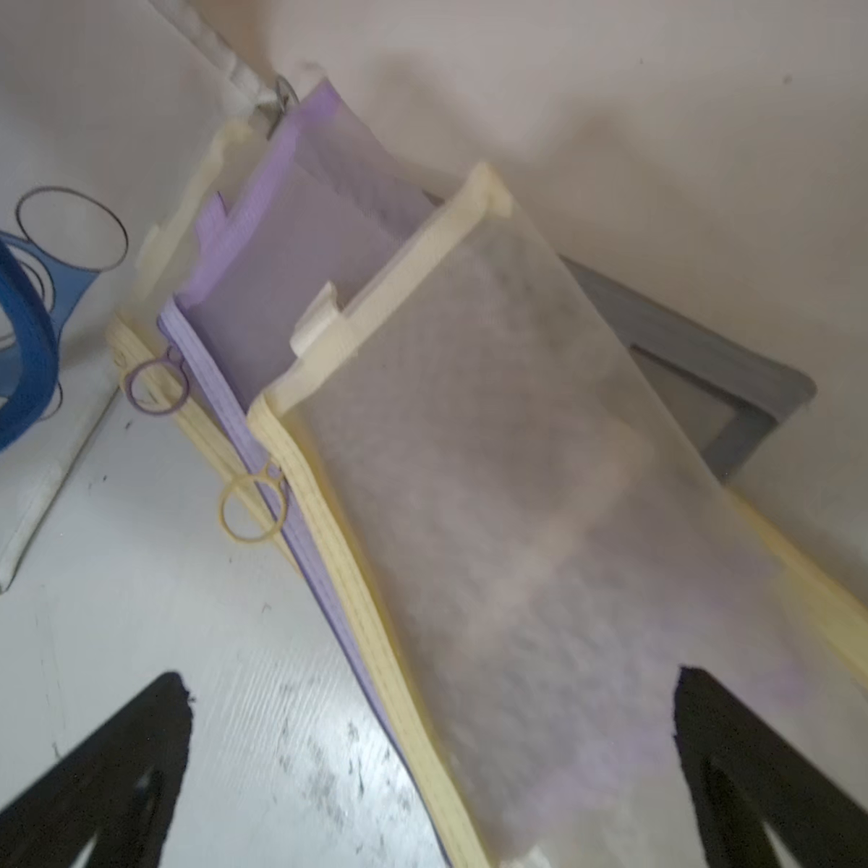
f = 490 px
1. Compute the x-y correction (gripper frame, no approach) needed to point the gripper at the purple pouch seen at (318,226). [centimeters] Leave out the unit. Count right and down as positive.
-4.0, -6.9
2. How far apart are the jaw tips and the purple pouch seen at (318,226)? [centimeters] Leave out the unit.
15.4
